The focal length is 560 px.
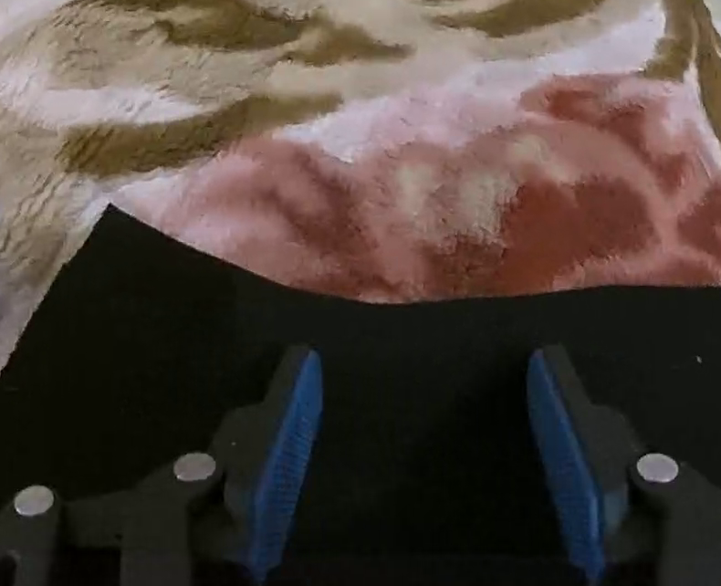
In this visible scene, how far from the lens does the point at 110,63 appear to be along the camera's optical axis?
0.482 ft

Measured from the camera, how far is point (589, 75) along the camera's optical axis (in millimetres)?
201

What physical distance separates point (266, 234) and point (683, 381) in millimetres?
118

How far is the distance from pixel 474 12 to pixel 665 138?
0.336 ft

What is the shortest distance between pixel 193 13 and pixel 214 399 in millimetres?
126

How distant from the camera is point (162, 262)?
13.3cm

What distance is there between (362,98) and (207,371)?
0.363 ft

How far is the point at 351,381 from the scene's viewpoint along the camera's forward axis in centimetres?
12.9

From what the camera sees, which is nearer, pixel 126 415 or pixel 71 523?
pixel 71 523

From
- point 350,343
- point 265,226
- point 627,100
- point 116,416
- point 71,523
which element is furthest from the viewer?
point 627,100

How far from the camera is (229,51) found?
16.9 centimetres

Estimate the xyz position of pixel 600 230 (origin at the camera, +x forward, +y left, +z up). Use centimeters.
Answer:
(15.1, -6.9, 1.7)

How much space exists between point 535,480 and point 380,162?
0.358 ft

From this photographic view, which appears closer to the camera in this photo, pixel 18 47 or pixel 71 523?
pixel 71 523

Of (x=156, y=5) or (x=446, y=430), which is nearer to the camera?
(x=446, y=430)

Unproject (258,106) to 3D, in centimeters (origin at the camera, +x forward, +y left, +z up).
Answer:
(16.7, 3.3, 5.7)

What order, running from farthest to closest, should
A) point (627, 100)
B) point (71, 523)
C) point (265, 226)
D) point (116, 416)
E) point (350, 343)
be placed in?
point (627, 100) → point (265, 226) → point (350, 343) → point (116, 416) → point (71, 523)

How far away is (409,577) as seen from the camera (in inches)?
4.17

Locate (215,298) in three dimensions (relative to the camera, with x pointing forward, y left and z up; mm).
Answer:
(134, 35, -2)

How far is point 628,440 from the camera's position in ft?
0.277

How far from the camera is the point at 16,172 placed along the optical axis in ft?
0.410

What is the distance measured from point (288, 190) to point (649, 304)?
0.350 ft

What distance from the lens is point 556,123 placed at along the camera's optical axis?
0.180 meters
